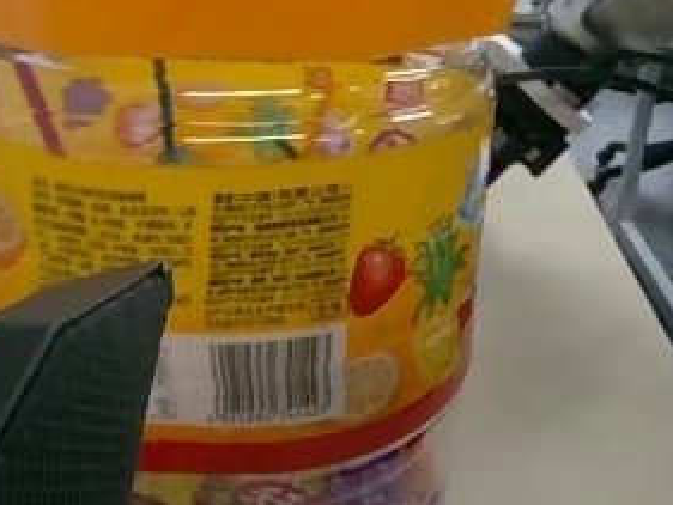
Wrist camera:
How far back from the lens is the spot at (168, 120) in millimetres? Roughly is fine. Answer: 174 mm
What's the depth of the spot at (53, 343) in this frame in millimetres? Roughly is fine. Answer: 74 mm
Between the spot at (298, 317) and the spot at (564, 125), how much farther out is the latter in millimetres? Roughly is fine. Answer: 292 mm
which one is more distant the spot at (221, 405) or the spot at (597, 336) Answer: the spot at (597, 336)
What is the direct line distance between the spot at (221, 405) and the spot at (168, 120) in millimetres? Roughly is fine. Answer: 60 mm
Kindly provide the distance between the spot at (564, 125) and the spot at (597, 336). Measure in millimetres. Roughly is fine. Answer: 111 mm
